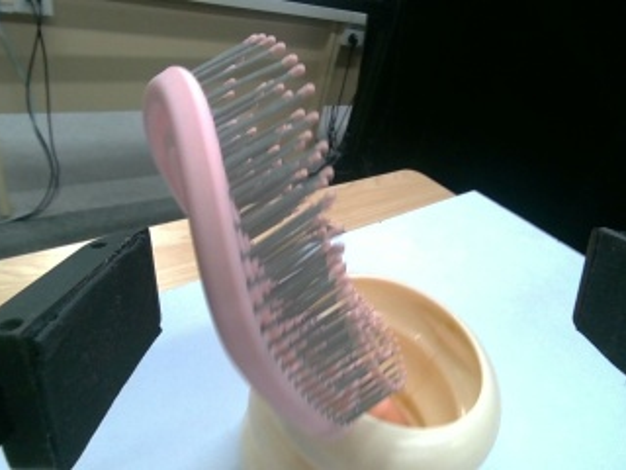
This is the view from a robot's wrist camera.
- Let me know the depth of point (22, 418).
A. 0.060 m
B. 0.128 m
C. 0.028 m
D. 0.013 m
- A
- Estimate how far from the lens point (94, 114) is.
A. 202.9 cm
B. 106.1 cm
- A
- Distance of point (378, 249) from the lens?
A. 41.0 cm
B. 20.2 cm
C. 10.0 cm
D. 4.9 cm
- A
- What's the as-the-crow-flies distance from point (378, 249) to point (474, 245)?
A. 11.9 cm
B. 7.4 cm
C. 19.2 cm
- A
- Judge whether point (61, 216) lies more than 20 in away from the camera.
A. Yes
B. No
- A
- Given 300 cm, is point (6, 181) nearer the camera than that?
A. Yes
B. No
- A
